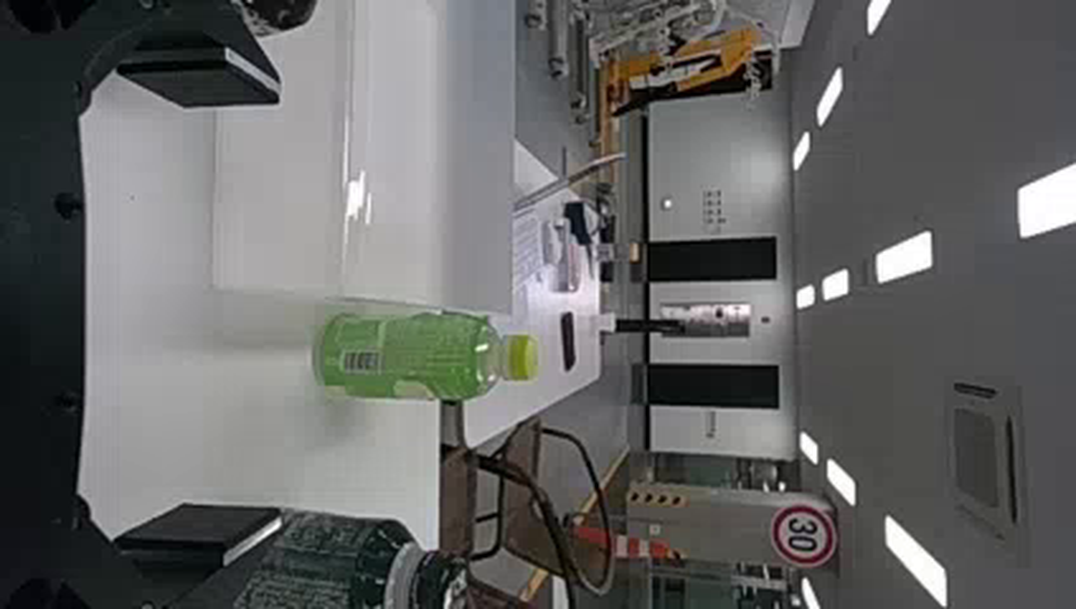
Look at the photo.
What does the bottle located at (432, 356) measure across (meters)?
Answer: 0.055 meters
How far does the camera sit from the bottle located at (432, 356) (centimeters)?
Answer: 36.2 centimeters
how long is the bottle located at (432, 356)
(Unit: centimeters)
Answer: 15.3 centimeters
